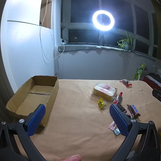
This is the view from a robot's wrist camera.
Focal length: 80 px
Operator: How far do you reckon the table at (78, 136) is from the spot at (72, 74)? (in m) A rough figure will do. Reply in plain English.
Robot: distance from the table at (78, 136) to the spot at (72, 74) is roughly 0.77 metres
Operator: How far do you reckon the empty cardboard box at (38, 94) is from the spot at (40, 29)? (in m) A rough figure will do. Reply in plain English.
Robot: distance from the empty cardboard box at (38, 94) to the spot at (40, 29) is roughly 0.46 metres
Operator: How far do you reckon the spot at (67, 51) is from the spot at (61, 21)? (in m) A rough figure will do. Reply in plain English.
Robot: distance from the spot at (67, 51) to the spot at (61, 21) is roughly 0.90 metres
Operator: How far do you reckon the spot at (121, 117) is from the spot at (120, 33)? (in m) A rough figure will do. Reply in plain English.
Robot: distance from the spot at (121, 117) to the spot at (120, 33) is roughly 1.81 metres
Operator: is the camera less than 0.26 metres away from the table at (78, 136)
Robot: yes
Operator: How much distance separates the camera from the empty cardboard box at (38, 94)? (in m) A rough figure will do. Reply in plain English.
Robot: The estimated depth of the empty cardboard box at (38, 94) from the camera is 0.34 metres.
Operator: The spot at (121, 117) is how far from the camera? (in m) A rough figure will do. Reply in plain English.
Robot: Seen from the camera, the spot at (121, 117) lies at a depth of 0.07 metres.
